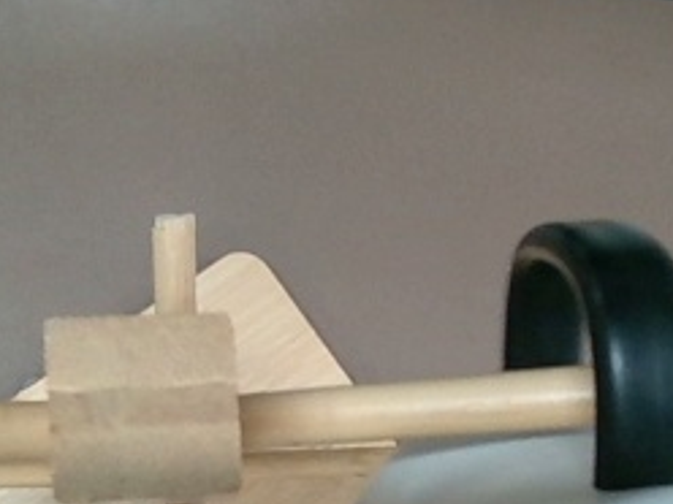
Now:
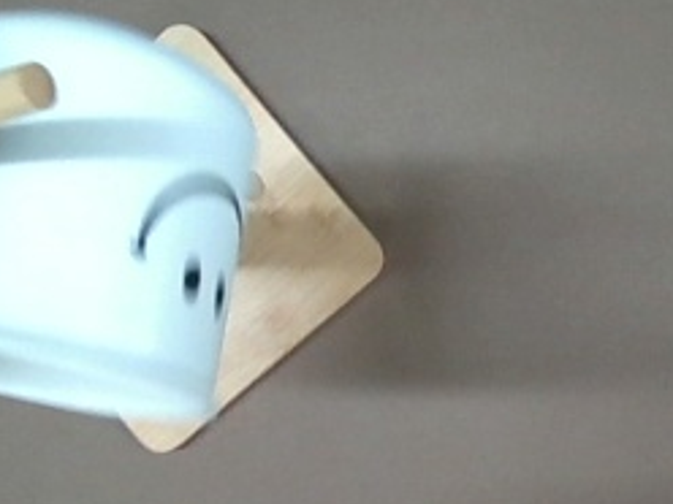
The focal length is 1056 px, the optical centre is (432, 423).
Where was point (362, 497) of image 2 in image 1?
out of view
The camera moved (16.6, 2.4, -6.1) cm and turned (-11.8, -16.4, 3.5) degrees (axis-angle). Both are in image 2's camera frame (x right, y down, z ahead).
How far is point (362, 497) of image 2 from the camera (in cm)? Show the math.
Match in image 1: out of view, so can't triangulate
Estimated depth ≈ 54.8 cm
